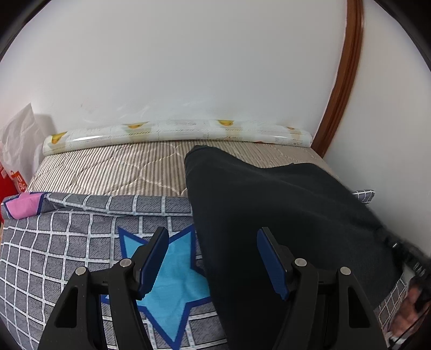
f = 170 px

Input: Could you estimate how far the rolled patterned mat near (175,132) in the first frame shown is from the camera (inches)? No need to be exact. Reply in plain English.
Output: I'd say 15 inches.
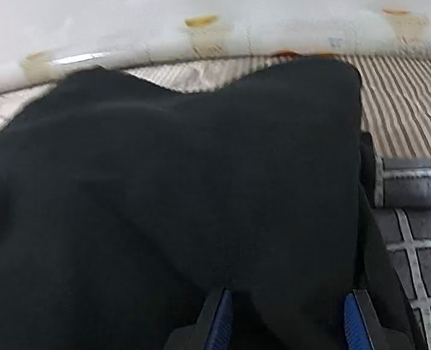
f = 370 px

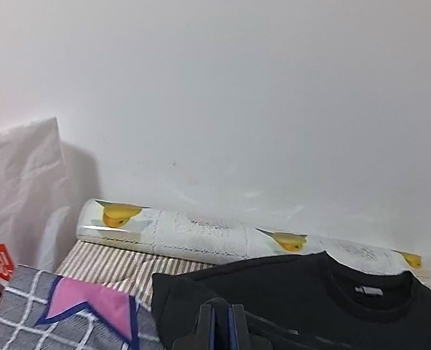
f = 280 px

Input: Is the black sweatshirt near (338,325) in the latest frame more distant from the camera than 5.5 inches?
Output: Yep.
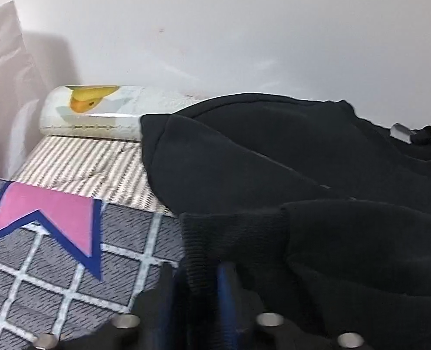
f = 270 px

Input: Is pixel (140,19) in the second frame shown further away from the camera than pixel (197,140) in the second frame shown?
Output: Yep.
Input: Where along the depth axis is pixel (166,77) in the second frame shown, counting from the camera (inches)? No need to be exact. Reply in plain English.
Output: Approximately 16 inches.
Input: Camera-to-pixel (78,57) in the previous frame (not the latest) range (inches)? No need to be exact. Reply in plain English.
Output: About 15 inches from the camera.
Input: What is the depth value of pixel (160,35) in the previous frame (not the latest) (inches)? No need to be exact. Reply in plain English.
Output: Estimated at 14 inches.
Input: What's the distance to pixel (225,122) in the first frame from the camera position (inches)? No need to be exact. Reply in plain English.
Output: Somewhere near 17 inches.
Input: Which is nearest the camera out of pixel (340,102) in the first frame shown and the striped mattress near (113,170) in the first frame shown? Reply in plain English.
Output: The closer one is the striped mattress near (113,170) in the first frame shown.
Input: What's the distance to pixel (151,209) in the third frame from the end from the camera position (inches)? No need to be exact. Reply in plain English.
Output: I'd estimate 5 inches.
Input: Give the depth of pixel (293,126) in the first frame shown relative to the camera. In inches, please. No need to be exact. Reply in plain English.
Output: That's 22 inches.
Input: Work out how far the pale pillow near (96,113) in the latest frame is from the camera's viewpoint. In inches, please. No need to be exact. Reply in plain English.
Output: Estimated at 10 inches.
